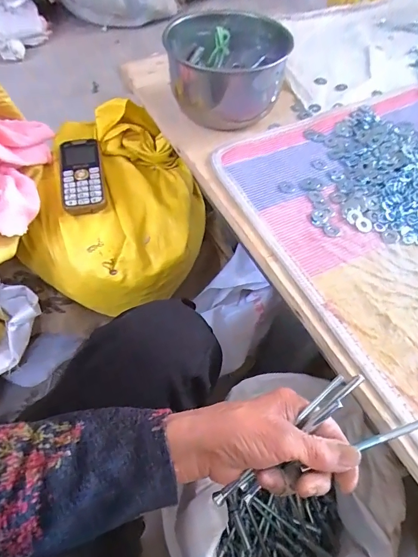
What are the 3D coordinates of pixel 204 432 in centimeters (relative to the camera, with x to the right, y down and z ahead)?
(-0.3, 11.5, 26.2)

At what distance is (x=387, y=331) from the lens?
334 millimetres

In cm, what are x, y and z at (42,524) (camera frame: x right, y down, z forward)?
(-12.7, 18.7, 26.9)

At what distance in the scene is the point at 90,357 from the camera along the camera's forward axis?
356 millimetres

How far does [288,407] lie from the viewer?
0.285 metres

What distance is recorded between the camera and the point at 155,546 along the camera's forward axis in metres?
0.642

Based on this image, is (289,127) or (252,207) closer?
(252,207)

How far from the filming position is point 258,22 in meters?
0.530

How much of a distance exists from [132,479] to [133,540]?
174 millimetres

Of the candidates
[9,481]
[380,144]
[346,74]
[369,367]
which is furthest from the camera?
[346,74]

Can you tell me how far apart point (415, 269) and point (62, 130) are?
20.82 inches

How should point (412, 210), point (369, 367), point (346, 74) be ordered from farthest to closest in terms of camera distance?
1. point (346, 74)
2. point (412, 210)
3. point (369, 367)

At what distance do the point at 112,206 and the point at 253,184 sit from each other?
8.04 inches

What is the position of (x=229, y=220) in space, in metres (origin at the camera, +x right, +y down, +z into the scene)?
(0.025, -0.069, 0.427)

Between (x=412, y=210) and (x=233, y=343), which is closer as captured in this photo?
(x=412, y=210)

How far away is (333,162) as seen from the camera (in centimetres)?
48.0

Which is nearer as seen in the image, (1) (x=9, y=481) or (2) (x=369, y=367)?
(1) (x=9, y=481)

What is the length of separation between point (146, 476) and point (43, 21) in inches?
73.70

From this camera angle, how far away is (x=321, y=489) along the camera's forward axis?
0.258 m

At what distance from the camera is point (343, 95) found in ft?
1.894

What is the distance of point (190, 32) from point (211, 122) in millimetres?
170

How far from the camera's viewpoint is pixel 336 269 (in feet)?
1.223

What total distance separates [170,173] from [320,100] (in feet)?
0.875
